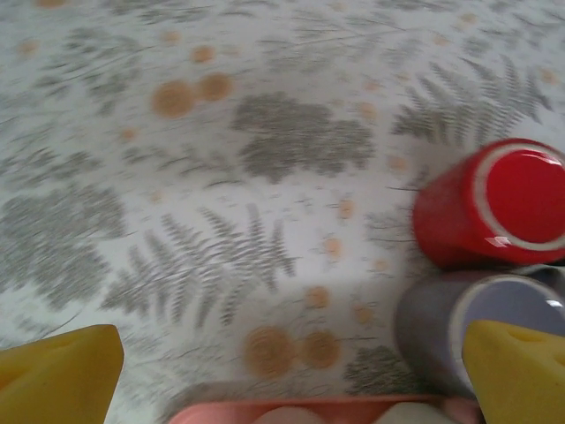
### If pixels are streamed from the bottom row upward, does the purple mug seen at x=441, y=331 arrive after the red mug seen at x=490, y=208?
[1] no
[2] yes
1

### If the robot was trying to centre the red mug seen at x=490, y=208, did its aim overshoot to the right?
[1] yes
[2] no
2

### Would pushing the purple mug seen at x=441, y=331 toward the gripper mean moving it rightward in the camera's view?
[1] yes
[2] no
2

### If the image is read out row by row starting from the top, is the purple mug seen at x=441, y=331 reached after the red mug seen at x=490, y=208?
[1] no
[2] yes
2

